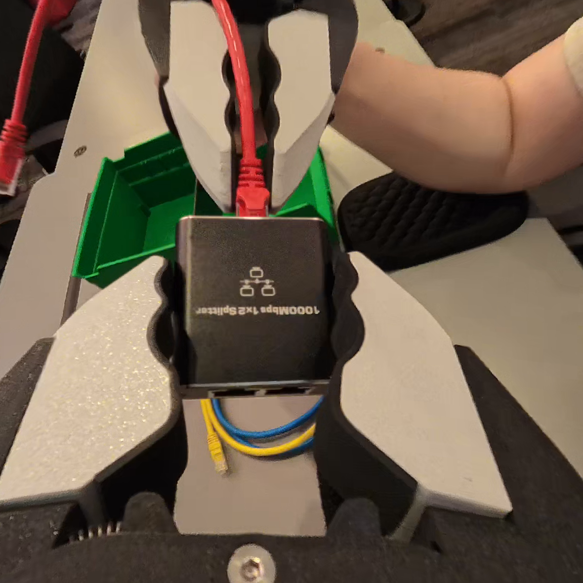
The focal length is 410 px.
Question: delta depth pixel (x=29, y=151) vs pixel (x=70, y=249) (m)? Tell me briefly.
Answer: About 0.466 metres.

Question: Estimate the extra distance from the camera to the green bin located at (x=134, y=209) compared with the black switch located at (x=252, y=299). Give it in m. Tell me briefly.
Answer: About 0.463 metres further away.

Question: How far back from the lens is pixel (x=350, y=305) (m)? Tell me briefly.
Answer: It's roughly 0.104 metres from the lens.

Question: Estimate the camera's range to pixel (x=66, y=394). Give it in m. Tell me briefly.
Answer: That's 0.074 metres.

